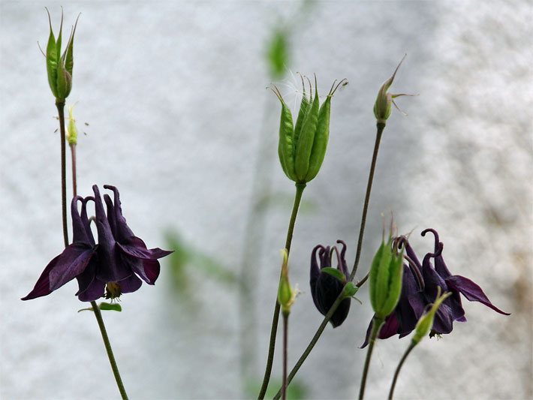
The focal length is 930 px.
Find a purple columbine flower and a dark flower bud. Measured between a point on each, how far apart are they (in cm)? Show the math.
Purple columbine flower: at (101, 257), depth ~ 28.2 cm
Dark flower bud: at (329, 281), depth ~ 29.8 cm
Difference across the image ~ 7.1 cm
Depth difference = 29.8 - 28.2 = 1.6 cm
Straight-line distance = sqrt(difference across the image**2 + depth difference**2) = sqrt(7.1**2 + 1.6**2) = 7.3 cm
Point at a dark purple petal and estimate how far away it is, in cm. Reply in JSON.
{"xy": [107, 247], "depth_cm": 28.1}
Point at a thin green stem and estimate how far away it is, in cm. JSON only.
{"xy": [355, 265], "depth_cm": 29.0}
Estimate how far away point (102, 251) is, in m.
0.282
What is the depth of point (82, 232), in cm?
28.5
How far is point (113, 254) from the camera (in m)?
0.282
